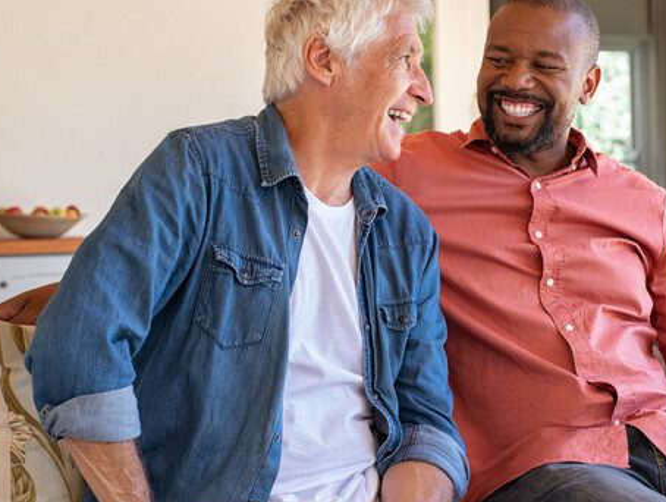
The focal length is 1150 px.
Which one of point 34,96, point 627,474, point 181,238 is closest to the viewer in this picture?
point 181,238

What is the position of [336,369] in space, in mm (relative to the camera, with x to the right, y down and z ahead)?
(5, 163, 1595)

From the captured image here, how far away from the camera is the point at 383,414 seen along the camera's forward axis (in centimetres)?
162

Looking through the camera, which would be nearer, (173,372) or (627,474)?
(173,372)

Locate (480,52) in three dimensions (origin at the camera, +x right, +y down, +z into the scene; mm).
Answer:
(633, -854, 4890)

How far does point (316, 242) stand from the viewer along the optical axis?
1615 millimetres

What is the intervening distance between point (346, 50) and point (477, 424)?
2.20ft

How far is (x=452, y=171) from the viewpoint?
2013 millimetres

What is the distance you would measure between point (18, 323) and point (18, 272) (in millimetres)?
2122

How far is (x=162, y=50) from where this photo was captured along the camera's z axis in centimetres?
432

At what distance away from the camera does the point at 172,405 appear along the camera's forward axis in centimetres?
150

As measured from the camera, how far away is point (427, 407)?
170 centimetres

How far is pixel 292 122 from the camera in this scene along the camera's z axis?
1.67m

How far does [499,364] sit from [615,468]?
0.25 meters

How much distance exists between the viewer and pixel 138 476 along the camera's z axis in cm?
143

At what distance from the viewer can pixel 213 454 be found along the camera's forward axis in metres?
1.50

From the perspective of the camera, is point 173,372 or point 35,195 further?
point 35,195

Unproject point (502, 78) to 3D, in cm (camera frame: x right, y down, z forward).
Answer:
(30, -30, 200)

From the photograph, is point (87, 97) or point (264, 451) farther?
point (87, 97)

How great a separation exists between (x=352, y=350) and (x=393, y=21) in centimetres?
48

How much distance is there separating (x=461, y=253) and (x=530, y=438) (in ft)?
1.08

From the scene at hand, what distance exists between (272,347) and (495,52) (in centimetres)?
79

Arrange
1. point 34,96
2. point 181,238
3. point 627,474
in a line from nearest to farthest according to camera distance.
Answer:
point 181,238 < point 627,474 < point 34,96
